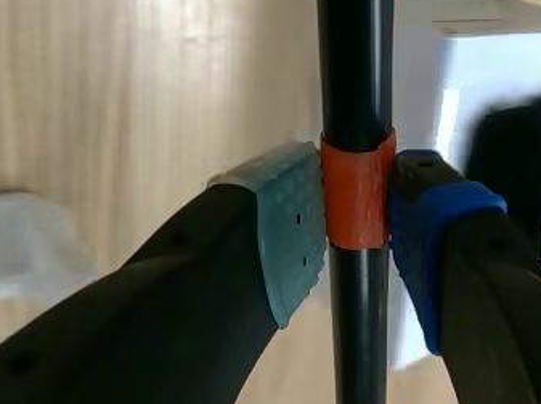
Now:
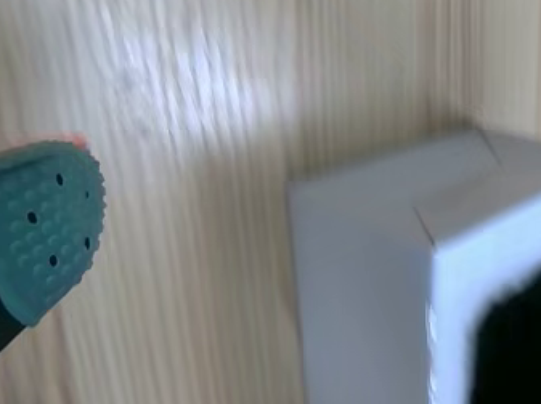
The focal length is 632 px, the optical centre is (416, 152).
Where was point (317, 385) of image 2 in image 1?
hidden
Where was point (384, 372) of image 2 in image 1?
hidden
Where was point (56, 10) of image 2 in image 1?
out of view
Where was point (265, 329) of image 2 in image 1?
[288, 117]
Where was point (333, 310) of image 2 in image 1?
hidden
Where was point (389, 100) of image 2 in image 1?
out of view
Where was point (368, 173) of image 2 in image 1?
out of view
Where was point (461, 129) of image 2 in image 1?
out of view
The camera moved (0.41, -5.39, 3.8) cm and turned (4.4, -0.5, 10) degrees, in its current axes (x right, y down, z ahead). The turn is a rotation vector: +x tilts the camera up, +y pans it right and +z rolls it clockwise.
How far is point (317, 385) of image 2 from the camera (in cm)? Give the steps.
Match in image 1: hidden, so can't triangulate
Estimated depth ≈ 25.9 cm
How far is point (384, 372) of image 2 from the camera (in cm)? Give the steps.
Match in image 1: hidden, so can't triangulate
Estimated depth ≈ 21.7 cm
